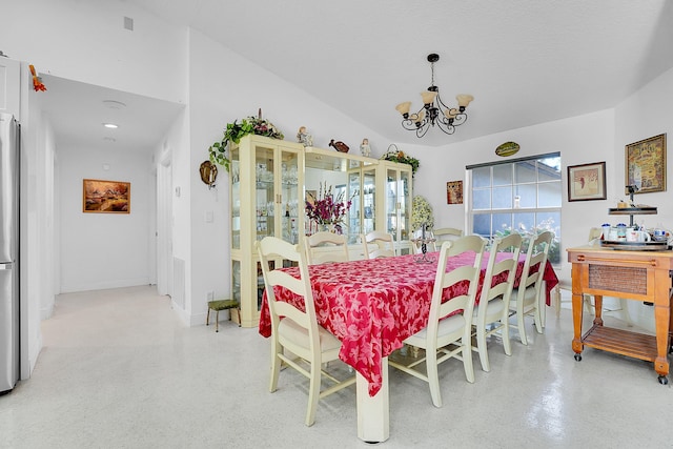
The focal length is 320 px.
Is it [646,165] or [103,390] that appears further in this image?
[646,165]

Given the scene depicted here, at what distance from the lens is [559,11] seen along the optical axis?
2.51 metres

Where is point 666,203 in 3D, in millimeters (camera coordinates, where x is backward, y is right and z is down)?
(-2992, 3048, -194)

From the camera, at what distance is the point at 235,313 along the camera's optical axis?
139 inches

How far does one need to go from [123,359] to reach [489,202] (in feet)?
16.3

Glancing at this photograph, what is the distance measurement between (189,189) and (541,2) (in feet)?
11.7

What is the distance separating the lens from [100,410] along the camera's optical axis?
1866mm

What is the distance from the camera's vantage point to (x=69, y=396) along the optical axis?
202 cm

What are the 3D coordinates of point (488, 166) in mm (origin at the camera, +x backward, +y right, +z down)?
(-4973, 2335, -889)

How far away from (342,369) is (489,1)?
300cm

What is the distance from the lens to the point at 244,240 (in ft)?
11.3

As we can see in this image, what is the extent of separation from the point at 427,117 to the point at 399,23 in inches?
34.0

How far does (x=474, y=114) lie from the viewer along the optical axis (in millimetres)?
4285

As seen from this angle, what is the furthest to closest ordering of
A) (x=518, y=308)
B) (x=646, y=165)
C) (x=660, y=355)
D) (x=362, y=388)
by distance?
1. (x=646, y=165)
2. (x=518, y=308)
3. (x=660, y=355)
4. (x=362, y=388)

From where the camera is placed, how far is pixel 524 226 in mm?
4668

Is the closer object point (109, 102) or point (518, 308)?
point (518, 308)

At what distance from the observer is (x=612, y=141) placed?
12.3ft

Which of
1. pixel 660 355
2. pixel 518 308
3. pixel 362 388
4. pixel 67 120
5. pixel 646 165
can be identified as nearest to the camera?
pixel 362 388

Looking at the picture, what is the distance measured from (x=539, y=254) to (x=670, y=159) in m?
1.58

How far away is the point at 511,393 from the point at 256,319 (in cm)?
243

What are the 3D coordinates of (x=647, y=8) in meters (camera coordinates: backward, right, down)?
(-2.36, 2.27, -1.57)

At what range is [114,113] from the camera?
12.0 ft

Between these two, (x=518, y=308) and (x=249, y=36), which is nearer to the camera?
(x=518, y=308)
